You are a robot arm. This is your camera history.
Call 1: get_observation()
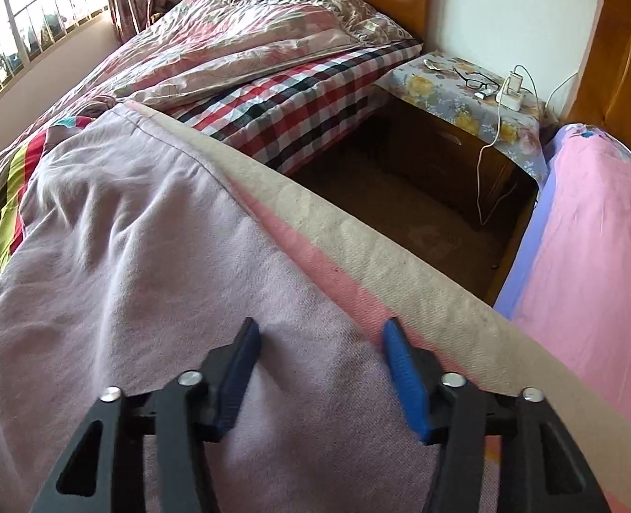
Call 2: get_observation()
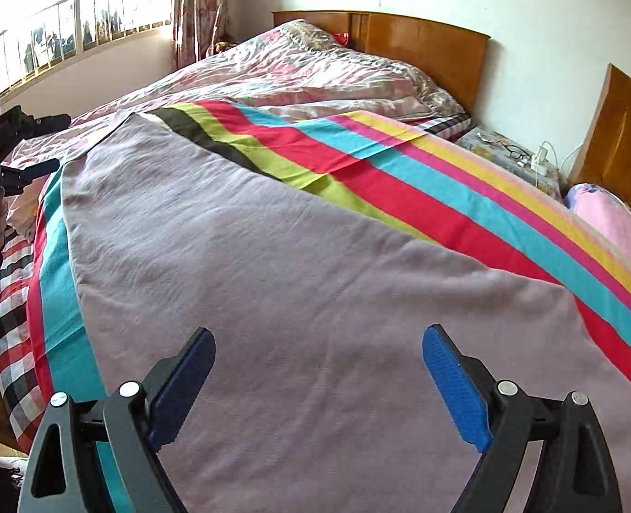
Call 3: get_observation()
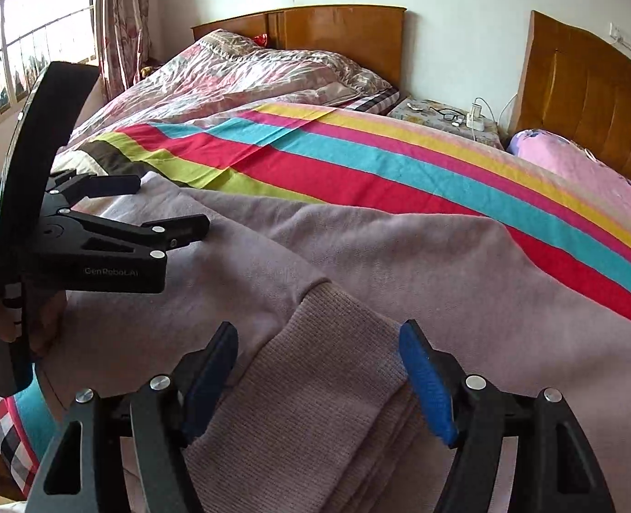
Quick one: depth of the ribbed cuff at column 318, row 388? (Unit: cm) around 10.1 centimeters
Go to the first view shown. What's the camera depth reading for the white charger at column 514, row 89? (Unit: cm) around 58.1 centimeters
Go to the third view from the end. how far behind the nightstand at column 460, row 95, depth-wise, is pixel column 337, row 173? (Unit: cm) around 42.9 centimeters
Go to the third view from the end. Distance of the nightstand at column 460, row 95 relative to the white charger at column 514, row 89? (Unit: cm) around 20.9 centimeters
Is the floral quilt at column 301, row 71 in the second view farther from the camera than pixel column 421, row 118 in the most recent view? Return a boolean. true
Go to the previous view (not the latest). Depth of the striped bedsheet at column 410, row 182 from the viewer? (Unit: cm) around 29.4 centimeters
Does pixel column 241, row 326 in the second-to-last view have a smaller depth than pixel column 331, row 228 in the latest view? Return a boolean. true
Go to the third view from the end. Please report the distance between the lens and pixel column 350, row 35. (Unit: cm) around 74.6 centimeters
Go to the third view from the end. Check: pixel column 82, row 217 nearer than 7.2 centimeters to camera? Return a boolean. false
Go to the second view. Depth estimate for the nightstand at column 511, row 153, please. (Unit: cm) around 92.1 centimeters
